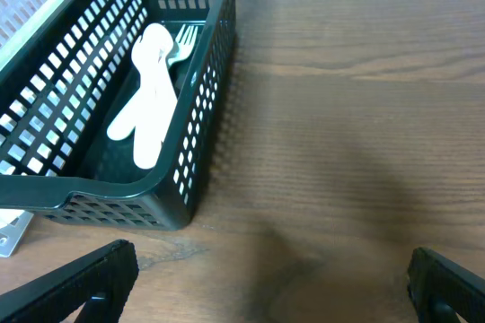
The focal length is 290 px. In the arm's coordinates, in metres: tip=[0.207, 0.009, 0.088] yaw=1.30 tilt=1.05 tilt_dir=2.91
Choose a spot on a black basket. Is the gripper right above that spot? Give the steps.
Black basket: at (58, 93)
Where the gripper would land: (281, 313)
Gap right in the picture ≈ -0.166 m
Gap up in the picture ≈ 0.142 m
Picture right, in the arm's axes = (cos(yaw), sin(yaw)) = (cos(1.30), sin(1.30)) = (0.267, 0.964)
Picture up, in the arm's axes = (-sin(yaw), cos(yaw)) = (-0.964, 0.267)
Move = gap right × picture right + gap up × picture up = -0.166 × (0.267, 0.964) + 0.142 × (-0.964, 0.267) = (-0.181, -0.122) m
New position = tip + move = (0.207, 0.009) + (-0.181, -0.122) = (0.026, -0.113) m
Length of the move = √((-0.181)² + (-0.122)²) = 0.218 m
Lined up (within 0.02 m)? 0.218 ≥ 0.02, so no
